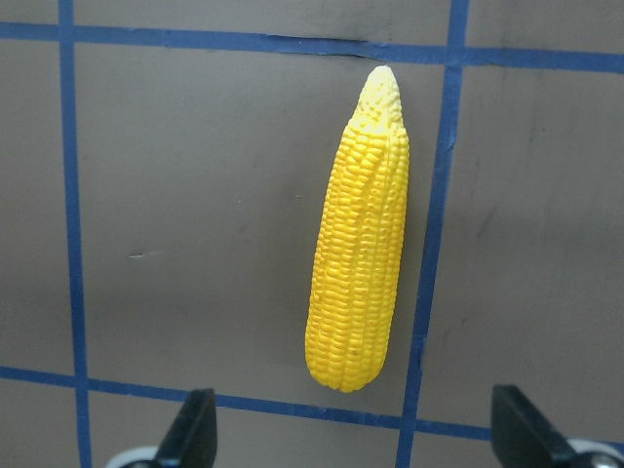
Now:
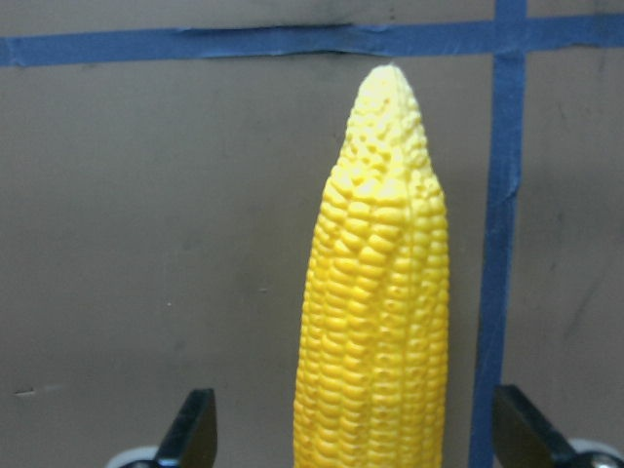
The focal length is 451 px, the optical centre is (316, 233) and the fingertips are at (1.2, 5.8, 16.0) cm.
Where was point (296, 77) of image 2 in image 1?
[332, 68]
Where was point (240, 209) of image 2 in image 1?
[290, 144]
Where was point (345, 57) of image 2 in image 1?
[361, 59]
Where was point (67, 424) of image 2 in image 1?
[161, 278]
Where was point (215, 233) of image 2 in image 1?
[273, 158]
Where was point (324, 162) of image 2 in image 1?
[343, 119]
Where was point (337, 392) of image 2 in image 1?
[341, 239]
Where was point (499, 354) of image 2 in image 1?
[437, 246]
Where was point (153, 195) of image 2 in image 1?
[238, 132]
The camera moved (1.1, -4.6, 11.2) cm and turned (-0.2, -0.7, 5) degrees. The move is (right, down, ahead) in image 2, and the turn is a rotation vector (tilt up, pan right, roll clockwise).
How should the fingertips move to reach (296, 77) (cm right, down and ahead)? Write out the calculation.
Same point in image 1: (332, 68)
Lens distortion: small
Without the rotation = (332, 68) rotated by (0.2, 0.7, -5) degrees = (323, 65)
Shift in x = 323 - 296 = 27 px
Pixels from centre = 323 - 316 = 7 px
Depth = (focal length * move right - pixels from centre * move ahead) / shift = (451 * 1.1 - 7 * 11.2) / 27 = (496.1 - 78.4) / 27 = 417.7 / 27 = 15.5 cm
Right of the camera = (x - centre x) * depth / focal length = (296 - 316) * 15.5 / 451 = -0.7 cm
Down from the camera = (y - centre y) * depth / focal length = (77 - 233) * 15.5 / 451 = -5.4 cm
From the fingertips = (right, down, depth) - fingertips = (-0.7, -5.4, 15.5) - (1.2, 5.8, 16.0) = (-1.9, -11.2, -0.5) cm
Between the fingers? no
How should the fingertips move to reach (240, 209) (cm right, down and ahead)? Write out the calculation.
Same point in image 1: (290, 144)
Lens distortion: small
Without the rotation = (290, 144) rotated by (0.2, 0.7, -5) degrees = (288, 145)
Shift in y = 145 - 209 = -64 px
Pixels from centre = 145 - 233 = -88 px
Depth = (focal length * move down - pixels from centre * move ahead) / shift = (451 * (-4.6) - (-88) * 11.2) / (-64) = (-2074.6 - (-985.6)) / (-64) = -1089 / (-64) = 17.0 cm
Right of the camera = (x - centre x) * depth / focal length = (240 - 316) * 17.0 / 451 = -2.9 cm
Down from the camera = (y - centre y) * depth / focal length = (209 - 233) * 17.0 / 451 = -0.9 cm
From the fingertips = (right, down, depth) - fingertips = (-2.9, -0.9, 17.0) - (1.2, 5.8, 16.0) = (-4.1, -6.7, 1.0) cm
Between the fingers? no
